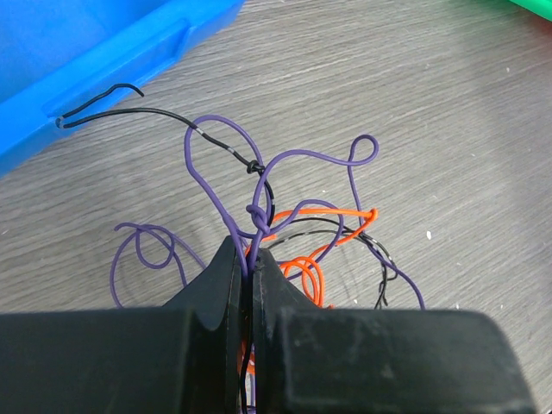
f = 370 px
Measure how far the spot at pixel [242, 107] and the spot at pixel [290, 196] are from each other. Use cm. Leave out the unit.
6.4
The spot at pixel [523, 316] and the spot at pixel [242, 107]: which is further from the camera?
spot at pixel [523, 316]
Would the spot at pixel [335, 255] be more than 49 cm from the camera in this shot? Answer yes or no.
no
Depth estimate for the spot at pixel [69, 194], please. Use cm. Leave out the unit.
19.0
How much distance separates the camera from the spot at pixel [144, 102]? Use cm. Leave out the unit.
20.9
